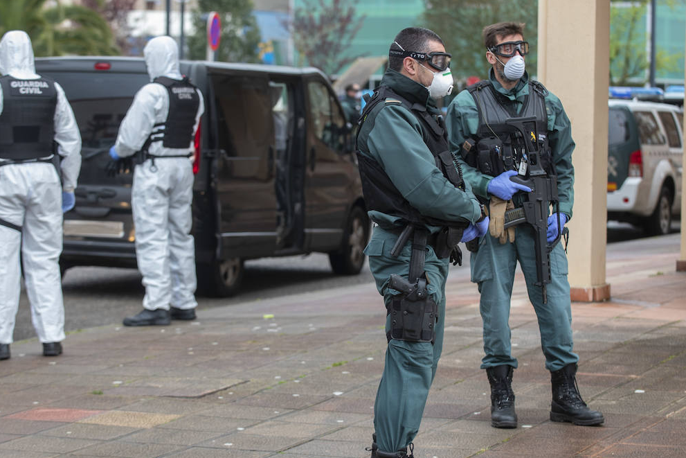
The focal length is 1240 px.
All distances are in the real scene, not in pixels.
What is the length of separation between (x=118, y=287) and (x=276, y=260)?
3039 mm

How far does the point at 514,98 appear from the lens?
19.3 ft

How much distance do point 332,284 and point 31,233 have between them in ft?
16.6

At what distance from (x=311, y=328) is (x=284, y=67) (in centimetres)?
334

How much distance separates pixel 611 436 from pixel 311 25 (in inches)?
1956

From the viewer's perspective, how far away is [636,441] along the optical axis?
5593 mm

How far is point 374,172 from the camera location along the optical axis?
459cm

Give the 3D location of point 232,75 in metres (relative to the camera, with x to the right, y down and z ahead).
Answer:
(-0.97, -1.35, 10.89)

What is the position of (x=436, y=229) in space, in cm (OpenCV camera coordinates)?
(35, 0, 463)

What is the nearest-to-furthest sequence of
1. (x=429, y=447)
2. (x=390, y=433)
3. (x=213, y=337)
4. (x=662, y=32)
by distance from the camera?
(x=390, y=433) → (x=429, y=447) → (x=213, y=337) → (x=662, y=32)

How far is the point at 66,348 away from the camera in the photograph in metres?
8.52

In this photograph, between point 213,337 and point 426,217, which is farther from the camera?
point 213,337

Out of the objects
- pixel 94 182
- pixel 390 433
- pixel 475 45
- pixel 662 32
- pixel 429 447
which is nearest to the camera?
pixel 390 433

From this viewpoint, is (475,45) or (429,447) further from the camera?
(475,45)

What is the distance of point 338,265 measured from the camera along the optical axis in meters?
13.4

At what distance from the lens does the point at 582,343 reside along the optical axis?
796 cm

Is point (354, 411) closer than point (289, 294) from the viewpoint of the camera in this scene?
Yes

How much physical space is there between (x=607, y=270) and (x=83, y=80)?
5385 millimetres

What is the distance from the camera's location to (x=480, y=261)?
19.6 feet

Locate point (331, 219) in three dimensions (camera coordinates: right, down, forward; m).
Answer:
(-0.11, -0.09, 12.46)

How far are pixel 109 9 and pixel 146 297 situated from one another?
1815 inches

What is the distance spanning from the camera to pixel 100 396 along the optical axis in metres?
6.80

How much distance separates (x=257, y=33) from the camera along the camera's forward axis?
205ft
